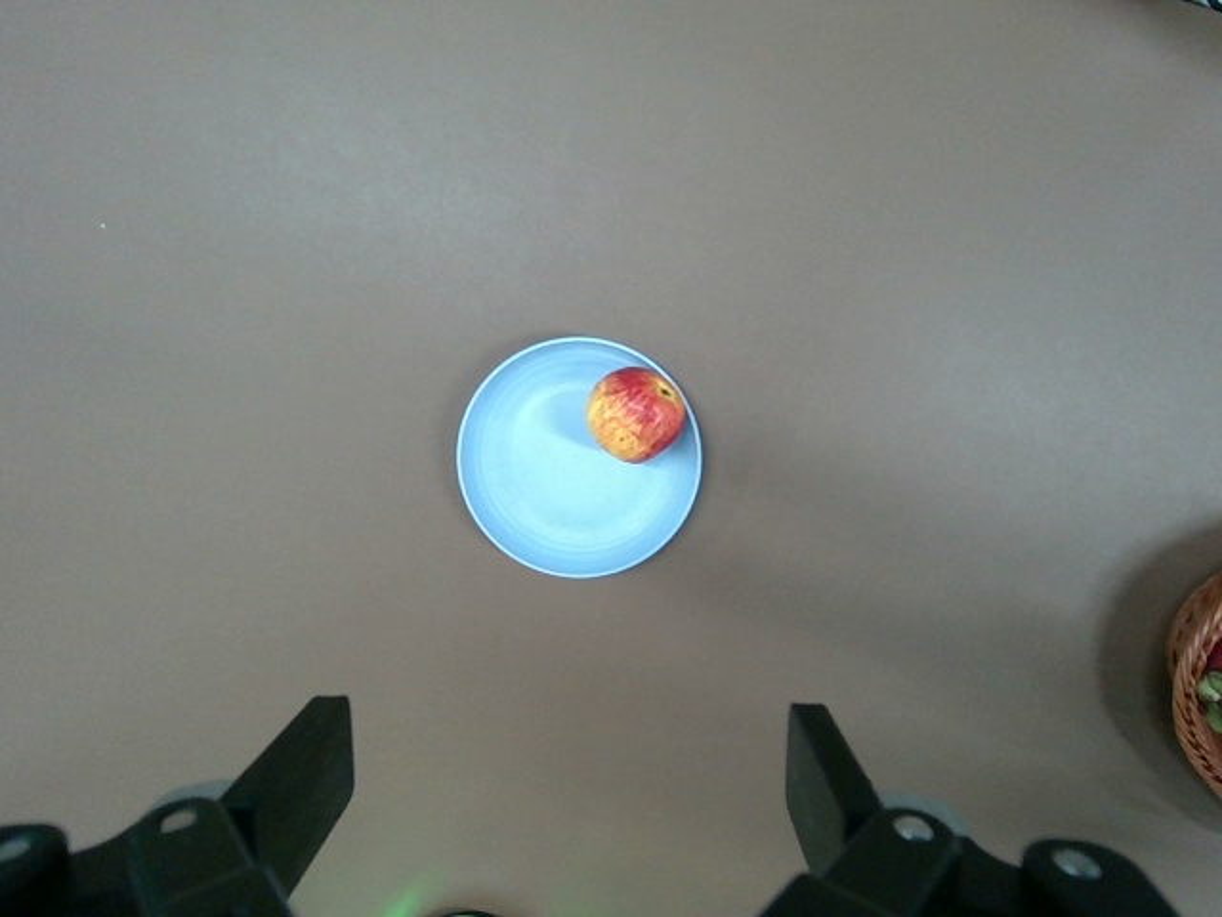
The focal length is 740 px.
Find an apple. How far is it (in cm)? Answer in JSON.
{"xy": [634, 409], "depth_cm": 54.5}
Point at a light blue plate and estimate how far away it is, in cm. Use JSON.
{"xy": [569, 511], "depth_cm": 63.1}
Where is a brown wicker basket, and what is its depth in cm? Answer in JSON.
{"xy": [1194, 635], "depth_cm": 59.8}
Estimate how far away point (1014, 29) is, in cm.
56.9
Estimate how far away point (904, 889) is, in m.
0.091
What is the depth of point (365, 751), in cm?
68.5
